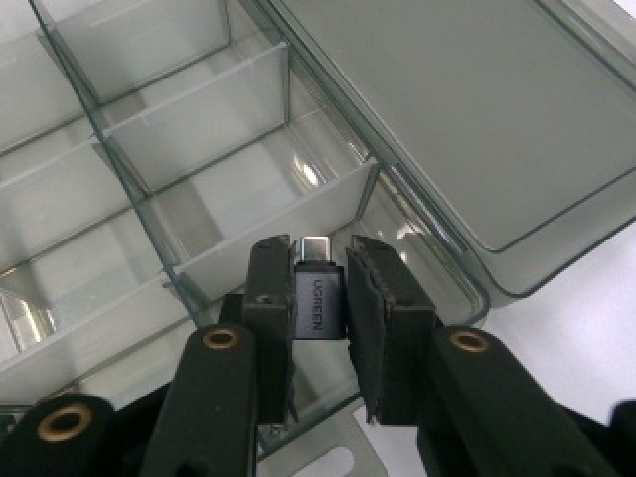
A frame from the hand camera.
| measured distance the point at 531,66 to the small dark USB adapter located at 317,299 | 152 mm |
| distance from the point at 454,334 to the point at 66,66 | 142 mm |
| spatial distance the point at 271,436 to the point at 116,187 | 95 mm |
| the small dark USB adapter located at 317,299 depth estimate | 92 mm |
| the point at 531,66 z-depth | 185 mm |
